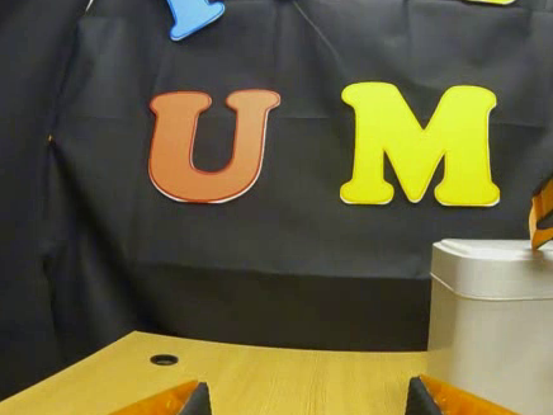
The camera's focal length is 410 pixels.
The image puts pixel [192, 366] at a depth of 64.3 centimeters.
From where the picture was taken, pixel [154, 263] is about 82.8 centimeters away.
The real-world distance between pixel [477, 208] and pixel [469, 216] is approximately 2.7 centimeters.
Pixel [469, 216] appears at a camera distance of 78.9 centimeters.
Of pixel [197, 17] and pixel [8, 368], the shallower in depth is pixel [8, 368].
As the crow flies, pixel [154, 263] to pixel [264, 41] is 61.1 centimeters.
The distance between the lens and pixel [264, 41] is 86.2 centimeters.
